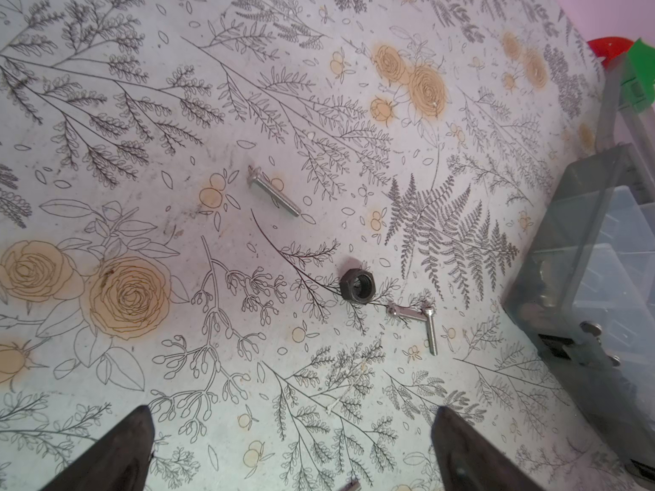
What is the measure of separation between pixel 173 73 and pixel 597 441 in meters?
0.485

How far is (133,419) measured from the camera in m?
0.078

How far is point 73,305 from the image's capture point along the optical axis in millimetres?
123

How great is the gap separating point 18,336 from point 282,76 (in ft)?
0.638

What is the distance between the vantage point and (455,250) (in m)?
0.250

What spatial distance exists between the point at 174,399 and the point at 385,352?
0.138 meters

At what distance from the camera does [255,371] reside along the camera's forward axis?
161 mm

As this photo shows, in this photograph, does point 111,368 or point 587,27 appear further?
point 587,27

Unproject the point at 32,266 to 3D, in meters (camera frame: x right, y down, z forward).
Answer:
(-0.136, 0.009, 0.117)

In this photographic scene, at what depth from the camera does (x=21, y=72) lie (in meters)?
0.123

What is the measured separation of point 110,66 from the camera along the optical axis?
141 mm

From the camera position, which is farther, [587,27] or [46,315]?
[587,27]

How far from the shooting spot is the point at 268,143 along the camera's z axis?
0.180 meters

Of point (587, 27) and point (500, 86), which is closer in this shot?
point (500, 86)

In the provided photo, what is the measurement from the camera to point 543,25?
0.351 meters

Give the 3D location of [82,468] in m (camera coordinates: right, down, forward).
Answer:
(-0.058, 0.050, 0.060)

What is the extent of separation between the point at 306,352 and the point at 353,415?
2.09 inches
